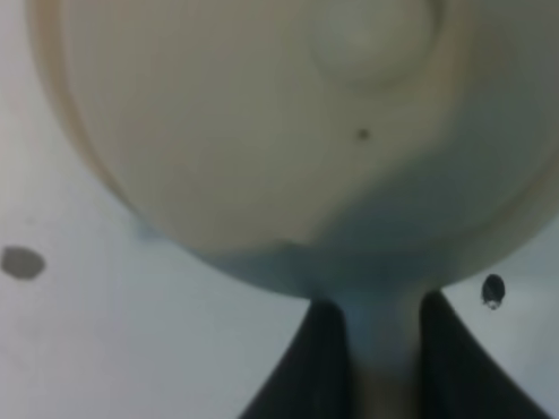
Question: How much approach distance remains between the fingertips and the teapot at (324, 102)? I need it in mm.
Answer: About 47 millimeters

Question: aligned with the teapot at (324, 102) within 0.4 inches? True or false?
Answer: False

